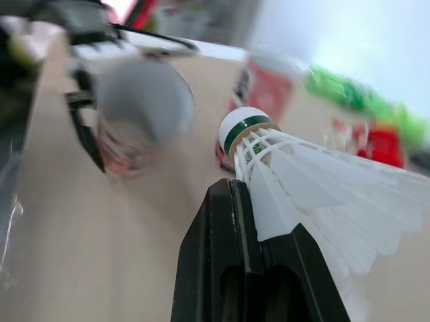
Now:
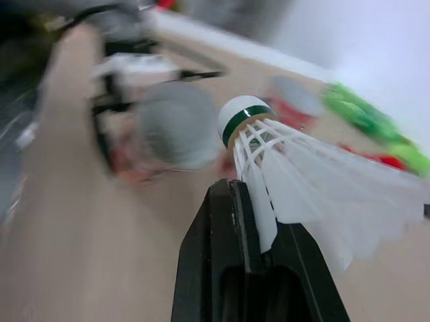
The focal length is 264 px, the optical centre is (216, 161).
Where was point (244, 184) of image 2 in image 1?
on the gripper
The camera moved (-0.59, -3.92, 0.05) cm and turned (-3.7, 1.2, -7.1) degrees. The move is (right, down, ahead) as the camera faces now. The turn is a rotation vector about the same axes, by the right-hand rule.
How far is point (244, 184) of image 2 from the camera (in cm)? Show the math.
Match in image 1: it moves with the camera, so can't triangulate
Depth by eye ~ 7.7 cm
